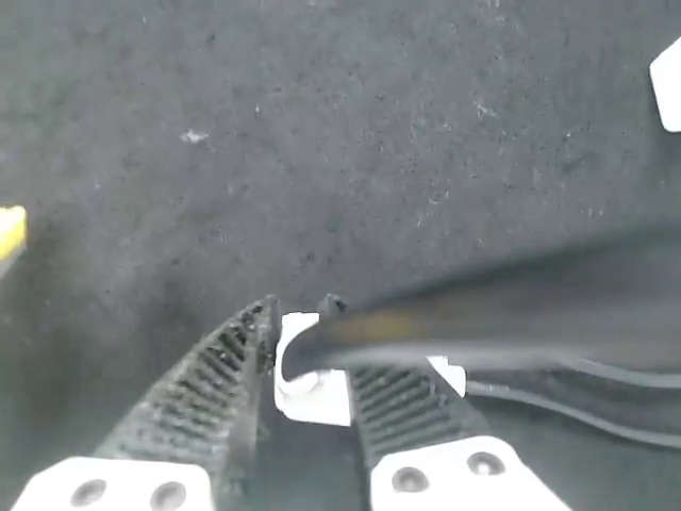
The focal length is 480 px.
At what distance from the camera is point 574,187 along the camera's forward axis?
180 millimetres

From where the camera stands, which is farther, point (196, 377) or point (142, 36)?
point (142, 36)

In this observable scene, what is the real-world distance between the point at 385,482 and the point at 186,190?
13.1cm

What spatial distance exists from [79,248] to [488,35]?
0.172m

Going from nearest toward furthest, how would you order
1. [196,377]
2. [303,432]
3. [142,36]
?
1. [196,377]
2. [303,432]
3. [142,36]

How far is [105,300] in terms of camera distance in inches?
6.60

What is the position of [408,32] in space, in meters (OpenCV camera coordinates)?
(0.029, -0.084, 0.188)

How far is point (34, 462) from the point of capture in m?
0.159

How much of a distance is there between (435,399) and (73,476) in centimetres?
6.2

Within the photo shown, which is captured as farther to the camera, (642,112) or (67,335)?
(642,112)

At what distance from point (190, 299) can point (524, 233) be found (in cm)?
12.2

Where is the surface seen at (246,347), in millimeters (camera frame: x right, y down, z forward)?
(-20, 22, 109)

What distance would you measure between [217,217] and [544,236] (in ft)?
0.389

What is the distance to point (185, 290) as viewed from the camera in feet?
0.555

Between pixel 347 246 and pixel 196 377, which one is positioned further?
pixel 347 246

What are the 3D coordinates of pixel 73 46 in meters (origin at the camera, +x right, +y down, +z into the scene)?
(-0.098, -0.076, 0.183)

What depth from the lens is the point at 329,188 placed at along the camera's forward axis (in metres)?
0.177

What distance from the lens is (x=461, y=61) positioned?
0.613 ft

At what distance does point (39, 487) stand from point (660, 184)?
0.207 m

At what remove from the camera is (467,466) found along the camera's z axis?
0.252 ft

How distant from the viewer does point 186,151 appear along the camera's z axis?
177 mm

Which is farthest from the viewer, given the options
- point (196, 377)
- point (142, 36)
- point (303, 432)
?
point (142, 36)

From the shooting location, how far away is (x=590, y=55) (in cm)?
18.9
